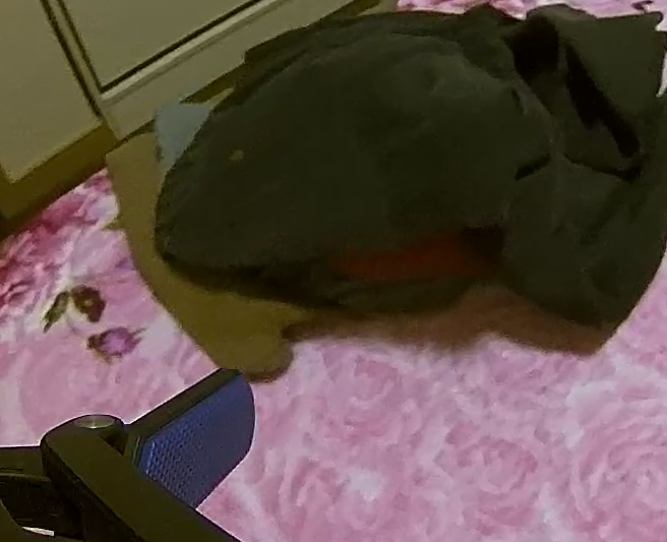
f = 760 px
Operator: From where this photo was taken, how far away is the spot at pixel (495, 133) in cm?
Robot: 49.2 cm.
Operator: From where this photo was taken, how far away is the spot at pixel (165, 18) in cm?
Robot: 166.3 cm.
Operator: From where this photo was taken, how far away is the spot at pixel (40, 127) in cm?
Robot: 161.5 cm.
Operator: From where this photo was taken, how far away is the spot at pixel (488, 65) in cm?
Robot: 59.2 cm.
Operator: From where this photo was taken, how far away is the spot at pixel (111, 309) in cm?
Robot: 67.3 cm.
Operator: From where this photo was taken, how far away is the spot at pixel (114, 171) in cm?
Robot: 78.8 cm.
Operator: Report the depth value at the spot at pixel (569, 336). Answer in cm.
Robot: 56.4 cm.
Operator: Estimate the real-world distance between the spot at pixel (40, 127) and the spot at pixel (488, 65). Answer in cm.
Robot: 130.7 cm.
